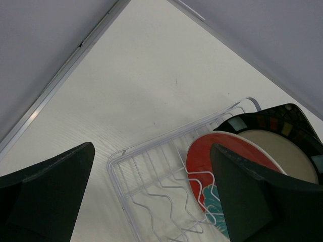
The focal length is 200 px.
I need to line up with the red plate located at 200,155. How far sideways?
(1) 8 centimetres to the left
(2) 8 centimetres to the right
Answer:
(2) 8 centimetres to the right
How big is the sideways gap from the hand to the beige plate located at 282,151, and which way?
(1) 20 centimetres to the right
(2) 20 centimetres to the left
Answer:
(1) 20 centimetres to the right
How far forward is the beige plate located at 282,151, measured from the fingertips along where the gripper points?
(1) 14 centimetres
(2) 8 centimetres
(3) 25 centimetres
Answer:
(2) 8 centimetres
Side offset from my fingertips to the black plate located at 290,113?
(1) 19 centimetres to the right
(2) 19 centimetres to the left
Answer:
(1) 19 centimetres to the right
